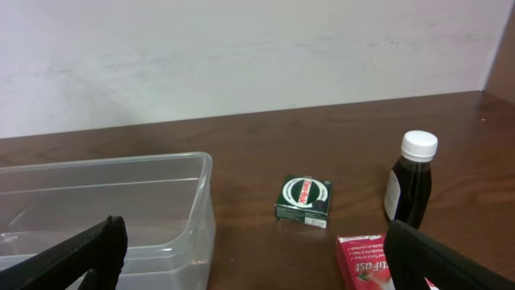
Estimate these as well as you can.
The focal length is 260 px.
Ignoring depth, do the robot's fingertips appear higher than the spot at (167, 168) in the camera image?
no
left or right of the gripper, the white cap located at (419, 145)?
right
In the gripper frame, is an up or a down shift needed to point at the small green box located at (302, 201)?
down
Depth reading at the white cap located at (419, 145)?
around 24.8 cm
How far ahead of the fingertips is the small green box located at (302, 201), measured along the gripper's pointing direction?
around 18.7 cm
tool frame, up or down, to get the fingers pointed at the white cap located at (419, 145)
down
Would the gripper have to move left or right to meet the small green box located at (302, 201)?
right
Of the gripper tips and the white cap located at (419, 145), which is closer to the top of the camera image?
the white cap located at (419, 145)
